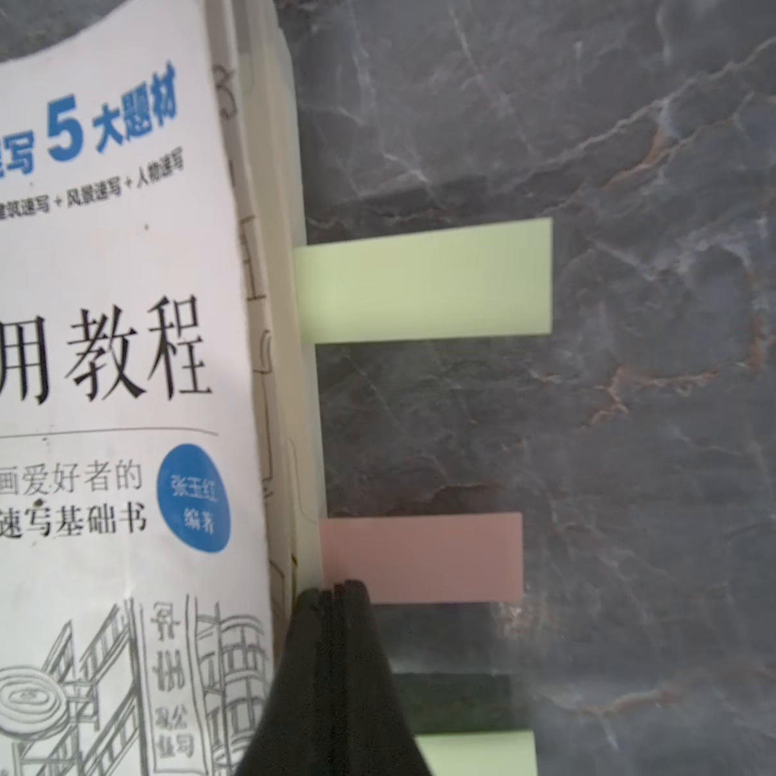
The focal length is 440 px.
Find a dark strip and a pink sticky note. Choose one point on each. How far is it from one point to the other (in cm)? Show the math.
Dark strip: pixel (458, 701), depth ≈ 10.8 cm
Pink sticky note: pixel (425, 557), depth ≈ 10.0 cm
Gap in the image plane ≈ 3.8 cm
Depth gap = 10.8 - 10.0 = 0.8 cm
Total distance = sqrt(gap in the image plane^2 + depth gap^2) = sqrt(3.8^2 + 0.8^2) = 3.9 cm
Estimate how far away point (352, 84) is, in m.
0.106
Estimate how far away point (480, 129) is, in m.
0.103
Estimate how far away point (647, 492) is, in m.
0.101
